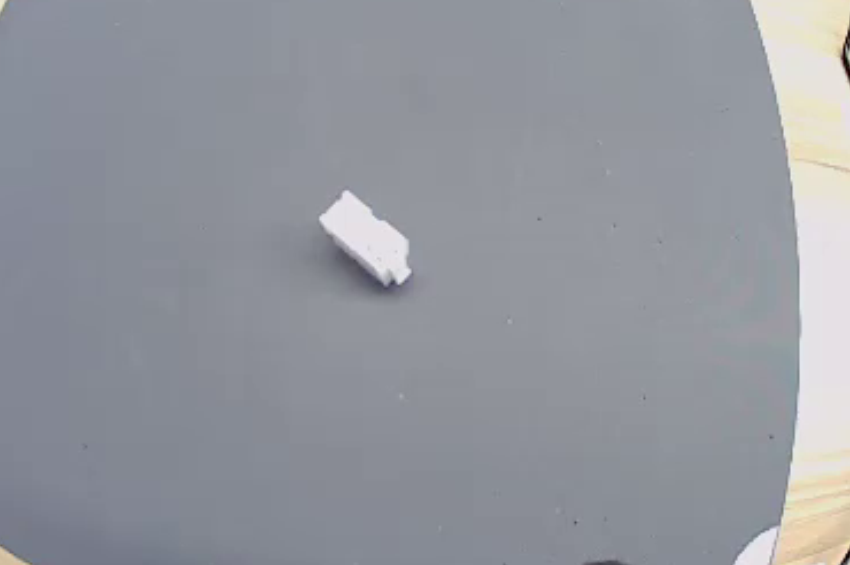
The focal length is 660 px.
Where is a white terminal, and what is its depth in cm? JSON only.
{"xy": [350, 223], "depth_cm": 19.1}
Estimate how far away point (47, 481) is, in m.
0.191
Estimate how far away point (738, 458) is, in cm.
18.2
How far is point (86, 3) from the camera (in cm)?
25.7
